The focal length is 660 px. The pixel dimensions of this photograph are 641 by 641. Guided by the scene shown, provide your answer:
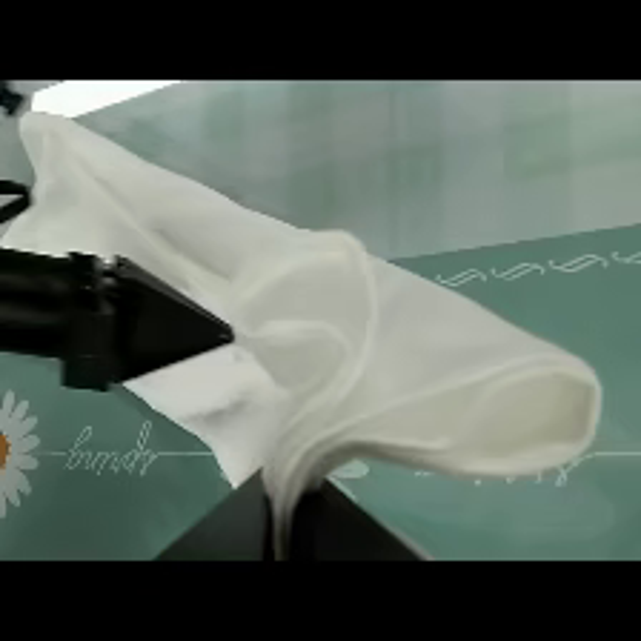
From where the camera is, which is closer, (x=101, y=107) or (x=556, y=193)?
(x=556, y=193)

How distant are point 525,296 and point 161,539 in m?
0.322

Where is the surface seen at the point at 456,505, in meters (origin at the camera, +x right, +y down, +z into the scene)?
(0.112, 0.093, 0.411)

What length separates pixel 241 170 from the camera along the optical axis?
50.9cm

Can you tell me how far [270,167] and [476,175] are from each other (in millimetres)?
156

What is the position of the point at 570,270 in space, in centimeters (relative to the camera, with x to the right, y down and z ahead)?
(17.3, -5.1, 38.9)

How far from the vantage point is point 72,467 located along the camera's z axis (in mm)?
567

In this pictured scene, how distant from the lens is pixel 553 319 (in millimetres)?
391

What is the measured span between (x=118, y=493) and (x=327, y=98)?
1.147 feet

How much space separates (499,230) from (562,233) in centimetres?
3.7

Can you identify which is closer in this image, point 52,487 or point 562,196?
point 562,196

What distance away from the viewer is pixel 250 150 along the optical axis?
0.506 metres

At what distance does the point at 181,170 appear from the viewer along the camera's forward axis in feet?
1.764

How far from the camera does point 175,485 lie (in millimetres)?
513

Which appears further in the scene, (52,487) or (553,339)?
(52,487)

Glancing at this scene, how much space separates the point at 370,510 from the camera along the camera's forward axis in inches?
17.12

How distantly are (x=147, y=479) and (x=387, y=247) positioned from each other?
26.2cm

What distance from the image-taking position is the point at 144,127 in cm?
55.9

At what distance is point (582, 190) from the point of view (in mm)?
390

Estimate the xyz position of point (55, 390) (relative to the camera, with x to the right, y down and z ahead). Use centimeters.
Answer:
(-19.9, 3.1, 58.7)

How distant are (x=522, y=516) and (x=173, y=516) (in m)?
0.258
